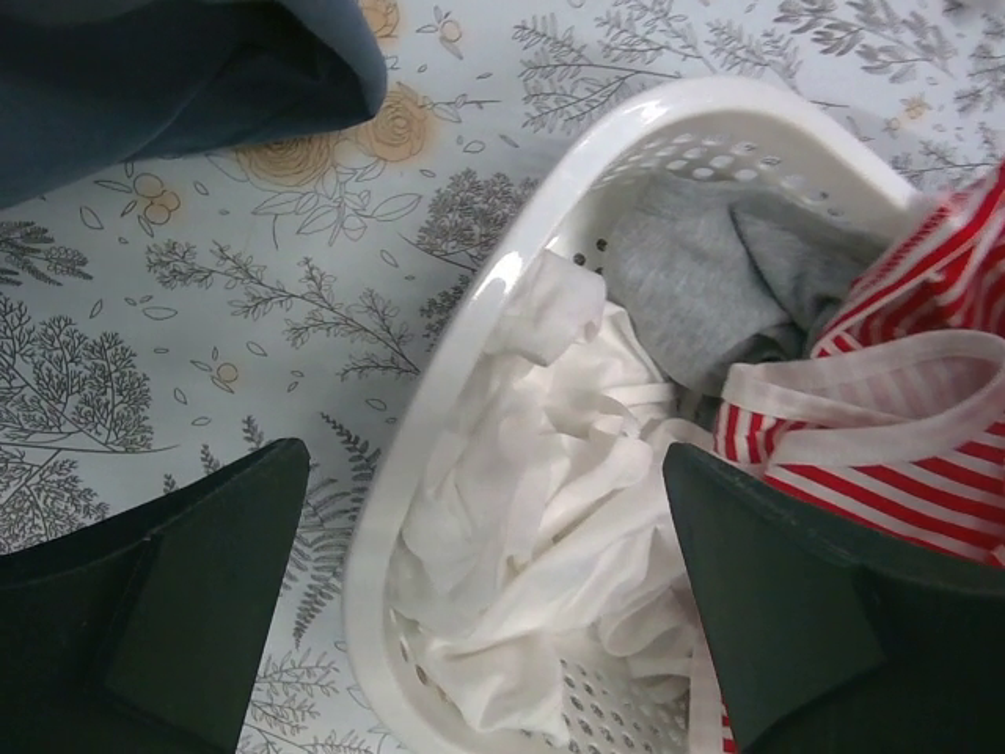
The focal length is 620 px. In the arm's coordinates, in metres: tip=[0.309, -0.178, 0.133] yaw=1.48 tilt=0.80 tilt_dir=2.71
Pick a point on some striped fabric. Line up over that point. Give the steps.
Striped fabric: pixel (881, 431)
Going straight down, the gripper lands at: (445, 427)
Error right in the picture: about 0.143 m
Error up in the picture: about -0.005 m
Picture right, in the arm's axes = (cos(yaw), sin(yaw)) = (cos(1.48), sin(1.48)) = (0.091, 0.996)
Picture up, in the arm's axes = (-sin(yaw), cos(yaw)) = (-0.996, 0.091)
Move = error right * picture right + error up * picture up = 0.143 * (0.091, 0.996) + (-0.005) * (-0.996, 0.091) = (0.018, 0.142) m
Target = tip + move = (0.309, -0.178) + (0.018, 0.142) = (0.327, -0.036) m
Length of the move = sqrt(0.018^2 + 0.142^2) = 0.143 m
Lined up to begin with (within 0.02 m)? 0.143 >= 0.02, so no
